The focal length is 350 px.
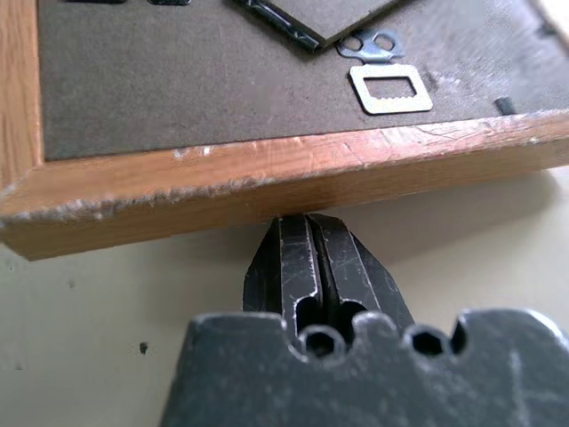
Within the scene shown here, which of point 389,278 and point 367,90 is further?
point 367,90

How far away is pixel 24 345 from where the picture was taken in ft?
0.308

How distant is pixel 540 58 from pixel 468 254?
0.270ft

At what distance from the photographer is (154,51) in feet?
0.288

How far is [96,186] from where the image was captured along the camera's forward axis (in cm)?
6.7

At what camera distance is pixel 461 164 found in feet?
0.345

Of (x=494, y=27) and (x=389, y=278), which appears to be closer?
(x=389, y=278)

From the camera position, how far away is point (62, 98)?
0.075 meters

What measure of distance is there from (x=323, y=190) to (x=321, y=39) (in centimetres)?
4.9

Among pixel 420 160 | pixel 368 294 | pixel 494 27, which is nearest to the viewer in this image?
pixel 368 294

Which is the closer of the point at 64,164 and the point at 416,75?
the point at 64,164

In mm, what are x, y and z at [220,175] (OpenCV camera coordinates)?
(-13, -8, 75)

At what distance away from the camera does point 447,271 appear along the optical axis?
0.125m

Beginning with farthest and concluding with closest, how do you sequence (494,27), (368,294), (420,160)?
(494,27) → (420,160) → (368,294)

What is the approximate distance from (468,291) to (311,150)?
0.270 feet

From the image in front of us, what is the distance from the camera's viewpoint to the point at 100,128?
7.4 centimetres

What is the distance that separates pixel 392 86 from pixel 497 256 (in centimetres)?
7.7

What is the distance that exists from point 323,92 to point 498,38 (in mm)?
91

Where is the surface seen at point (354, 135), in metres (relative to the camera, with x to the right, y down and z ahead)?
(0.019, -0.020, 0.091)

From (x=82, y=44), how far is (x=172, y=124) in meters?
0.031

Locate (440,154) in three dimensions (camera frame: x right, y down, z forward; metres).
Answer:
(0.044, -0.016, 0.096)

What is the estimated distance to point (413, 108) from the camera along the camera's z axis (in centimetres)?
10.4

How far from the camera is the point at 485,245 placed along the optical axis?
133mm
